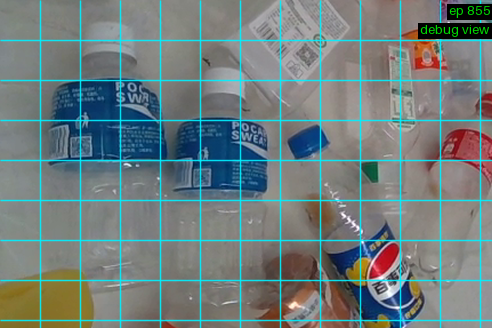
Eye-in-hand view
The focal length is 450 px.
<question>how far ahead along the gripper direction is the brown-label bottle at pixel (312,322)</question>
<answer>Approximately 14.4 cm.</answer>
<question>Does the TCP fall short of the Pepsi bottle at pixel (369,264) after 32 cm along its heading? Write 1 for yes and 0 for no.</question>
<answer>0</answer>
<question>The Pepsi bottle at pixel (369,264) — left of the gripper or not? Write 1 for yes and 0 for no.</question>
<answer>0</answer>
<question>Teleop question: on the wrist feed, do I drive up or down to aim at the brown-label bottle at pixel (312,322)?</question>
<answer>Down.</answer>
